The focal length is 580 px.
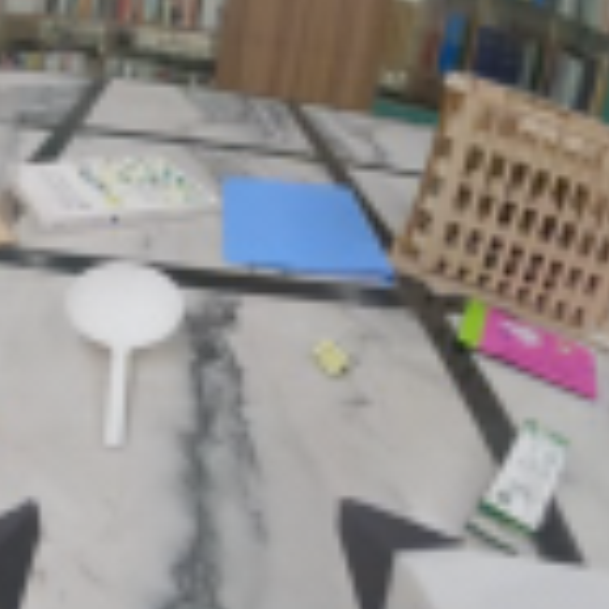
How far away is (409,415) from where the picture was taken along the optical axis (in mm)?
554

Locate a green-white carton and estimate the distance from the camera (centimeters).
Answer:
[527,481], 44.8 centimeters

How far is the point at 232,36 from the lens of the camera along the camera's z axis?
219.0 cm

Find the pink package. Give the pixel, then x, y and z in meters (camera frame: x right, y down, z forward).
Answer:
(540,356), at (0.306, 0.072, 0.690)

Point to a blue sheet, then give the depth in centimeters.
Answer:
(304, 225), 86.7 centimeters

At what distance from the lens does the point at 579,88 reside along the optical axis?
102.61 inches

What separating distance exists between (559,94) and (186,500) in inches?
113.38

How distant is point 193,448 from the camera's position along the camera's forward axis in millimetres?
453

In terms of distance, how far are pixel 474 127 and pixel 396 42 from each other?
1907 mm

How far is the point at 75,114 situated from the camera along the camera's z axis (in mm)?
1194

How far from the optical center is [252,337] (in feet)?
1.999

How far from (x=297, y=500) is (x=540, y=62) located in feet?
9.007

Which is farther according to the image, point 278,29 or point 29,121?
point 278,29

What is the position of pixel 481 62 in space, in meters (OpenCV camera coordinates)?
(0.893, -1.104, 2.470)

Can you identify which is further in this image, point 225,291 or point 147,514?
point 225,291

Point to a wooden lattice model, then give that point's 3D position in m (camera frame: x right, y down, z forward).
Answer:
(527,206), at (0.313, -0.125, 0.743)

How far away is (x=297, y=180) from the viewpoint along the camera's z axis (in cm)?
108.2

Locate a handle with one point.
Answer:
[121,402]

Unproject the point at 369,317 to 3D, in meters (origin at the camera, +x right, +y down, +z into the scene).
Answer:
(0.081, 0.017, 0.700)

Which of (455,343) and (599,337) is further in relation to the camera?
(599,337)

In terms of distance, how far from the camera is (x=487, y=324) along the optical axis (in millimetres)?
724

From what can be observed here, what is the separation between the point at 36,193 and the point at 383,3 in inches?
78.78
